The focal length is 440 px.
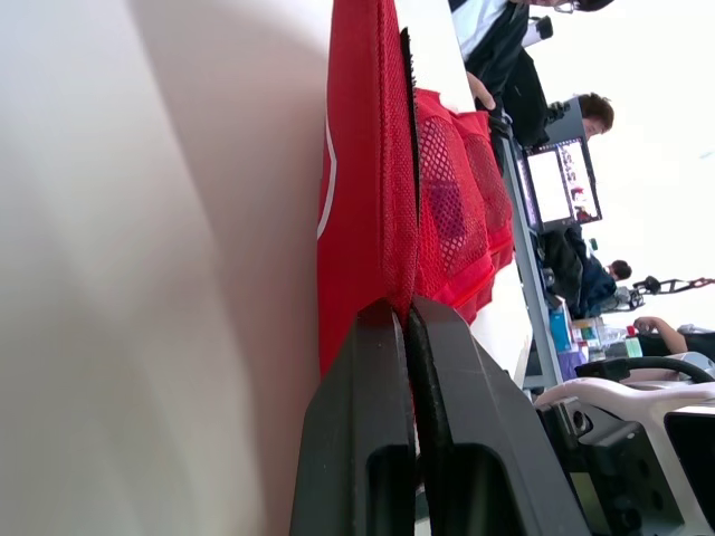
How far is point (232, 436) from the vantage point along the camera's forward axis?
0.109m

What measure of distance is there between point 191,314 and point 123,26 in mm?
75

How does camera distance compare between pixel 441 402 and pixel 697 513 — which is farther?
pixel 697 513

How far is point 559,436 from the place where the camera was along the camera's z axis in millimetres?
157

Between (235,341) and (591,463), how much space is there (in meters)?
0.127

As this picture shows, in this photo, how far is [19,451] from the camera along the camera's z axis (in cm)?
7.4

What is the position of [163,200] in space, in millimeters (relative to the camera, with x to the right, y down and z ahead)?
(-49, -17, 110)

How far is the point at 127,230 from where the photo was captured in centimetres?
10.0

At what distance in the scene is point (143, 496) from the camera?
88mm

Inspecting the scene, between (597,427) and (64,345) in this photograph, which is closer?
(64,345)

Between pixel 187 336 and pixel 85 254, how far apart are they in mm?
29

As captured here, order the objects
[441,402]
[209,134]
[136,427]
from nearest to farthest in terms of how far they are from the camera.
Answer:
[441,402]
[136,427]
[209,134]

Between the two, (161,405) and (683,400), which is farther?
(683,400)

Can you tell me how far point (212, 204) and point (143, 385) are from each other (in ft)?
0.172

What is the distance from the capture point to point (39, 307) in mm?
81

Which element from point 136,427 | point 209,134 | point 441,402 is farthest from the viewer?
point 209,134

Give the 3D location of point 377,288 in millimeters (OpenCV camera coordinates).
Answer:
(4, 4, 89)

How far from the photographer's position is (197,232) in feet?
0.382

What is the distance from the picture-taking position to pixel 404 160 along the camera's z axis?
0.089 metres

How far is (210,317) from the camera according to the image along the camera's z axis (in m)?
0.112

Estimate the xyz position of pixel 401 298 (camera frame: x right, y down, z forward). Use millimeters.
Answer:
(8, 6, 86)

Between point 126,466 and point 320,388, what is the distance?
0.050 meters

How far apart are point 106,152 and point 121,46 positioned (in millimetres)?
30
